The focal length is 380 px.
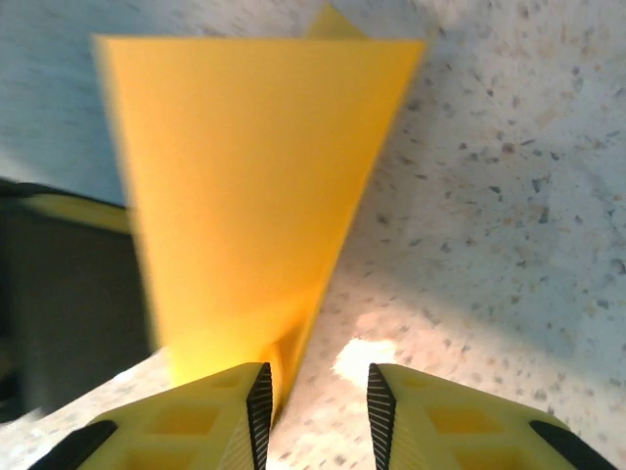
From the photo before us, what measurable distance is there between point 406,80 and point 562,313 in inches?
3.11

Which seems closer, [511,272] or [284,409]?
[511,272]

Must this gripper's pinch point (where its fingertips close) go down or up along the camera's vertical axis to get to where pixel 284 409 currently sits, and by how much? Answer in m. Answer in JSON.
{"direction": "down", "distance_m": 0.031}

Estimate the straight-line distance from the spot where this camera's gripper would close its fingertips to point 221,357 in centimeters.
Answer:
4.5

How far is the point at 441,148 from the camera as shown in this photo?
0.112 meters

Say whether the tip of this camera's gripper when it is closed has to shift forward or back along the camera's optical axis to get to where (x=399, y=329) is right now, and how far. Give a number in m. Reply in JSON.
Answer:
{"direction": "forward", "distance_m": 0.032}

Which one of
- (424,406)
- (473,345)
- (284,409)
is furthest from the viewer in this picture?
(284,409)

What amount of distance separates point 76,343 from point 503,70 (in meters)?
0.139

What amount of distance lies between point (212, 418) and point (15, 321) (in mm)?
66

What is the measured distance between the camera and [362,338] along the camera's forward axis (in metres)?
0.130

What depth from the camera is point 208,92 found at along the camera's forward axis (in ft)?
0.283

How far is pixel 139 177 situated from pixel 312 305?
67mm

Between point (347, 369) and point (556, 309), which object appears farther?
point (347, 369)

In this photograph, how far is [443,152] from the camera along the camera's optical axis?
112 mm

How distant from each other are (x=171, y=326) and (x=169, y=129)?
0.059 metres

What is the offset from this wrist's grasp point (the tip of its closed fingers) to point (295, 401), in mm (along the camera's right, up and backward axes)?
(-8, -27, -52)

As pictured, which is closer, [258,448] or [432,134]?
[258,448]

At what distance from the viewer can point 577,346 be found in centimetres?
10.5

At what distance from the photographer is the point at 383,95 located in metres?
0.106

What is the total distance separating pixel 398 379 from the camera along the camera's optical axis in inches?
3.06

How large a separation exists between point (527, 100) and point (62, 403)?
153 mm

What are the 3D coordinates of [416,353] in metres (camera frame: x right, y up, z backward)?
(0.033, -0.037, -0.124)

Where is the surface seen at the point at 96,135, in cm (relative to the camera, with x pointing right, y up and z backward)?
(-9.7, 4.6, -16.8)

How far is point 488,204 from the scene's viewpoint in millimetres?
109

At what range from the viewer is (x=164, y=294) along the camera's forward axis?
10.9cm

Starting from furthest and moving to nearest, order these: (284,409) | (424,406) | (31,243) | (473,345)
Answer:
(284,409) → (473,345) → (31,243) → (424,406)

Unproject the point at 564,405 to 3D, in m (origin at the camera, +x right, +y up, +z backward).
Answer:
(0.071, -0.048, -0.108)
